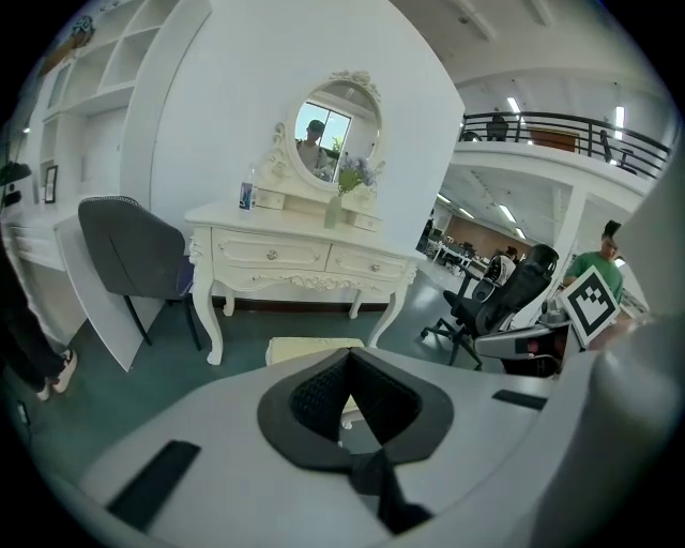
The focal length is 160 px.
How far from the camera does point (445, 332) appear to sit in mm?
1294

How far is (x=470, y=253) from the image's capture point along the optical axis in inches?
164.48

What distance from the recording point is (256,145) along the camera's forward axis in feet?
1.953

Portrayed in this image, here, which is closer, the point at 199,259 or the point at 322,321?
the point at 199,259

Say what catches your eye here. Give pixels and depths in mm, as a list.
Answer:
- stool [305,349]: 507 mm

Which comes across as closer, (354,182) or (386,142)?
(354,182)

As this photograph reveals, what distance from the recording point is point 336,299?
1.266 meters

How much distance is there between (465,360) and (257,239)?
183.2cm

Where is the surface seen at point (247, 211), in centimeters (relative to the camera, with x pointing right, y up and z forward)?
(-33.9, 21.9, 50.5)

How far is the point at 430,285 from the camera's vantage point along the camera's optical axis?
2.525m

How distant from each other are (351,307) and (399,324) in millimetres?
509

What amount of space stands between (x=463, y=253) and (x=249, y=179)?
5.424 meters

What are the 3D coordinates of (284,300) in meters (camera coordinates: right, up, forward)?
(-0.426, -0.200, 1.118)

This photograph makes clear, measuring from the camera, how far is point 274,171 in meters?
0.677

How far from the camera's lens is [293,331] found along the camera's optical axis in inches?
40.51

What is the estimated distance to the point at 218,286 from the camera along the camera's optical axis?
87.7 cm

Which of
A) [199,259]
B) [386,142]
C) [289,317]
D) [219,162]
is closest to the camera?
[199,259]

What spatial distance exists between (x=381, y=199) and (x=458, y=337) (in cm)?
133.6
